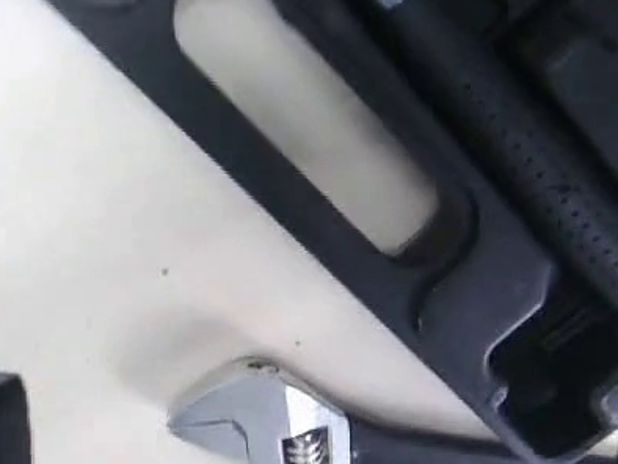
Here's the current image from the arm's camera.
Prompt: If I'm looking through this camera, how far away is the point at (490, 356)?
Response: 233 millimeters

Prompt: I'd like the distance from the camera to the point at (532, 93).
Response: 210 millimeters

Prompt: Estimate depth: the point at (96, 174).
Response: 214 millimeters

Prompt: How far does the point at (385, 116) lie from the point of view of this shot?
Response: 203 millimeters

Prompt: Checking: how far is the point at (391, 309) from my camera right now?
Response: 222 millimeters

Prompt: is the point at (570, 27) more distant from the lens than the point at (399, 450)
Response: No

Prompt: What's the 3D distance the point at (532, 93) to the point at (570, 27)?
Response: 19 millimeters

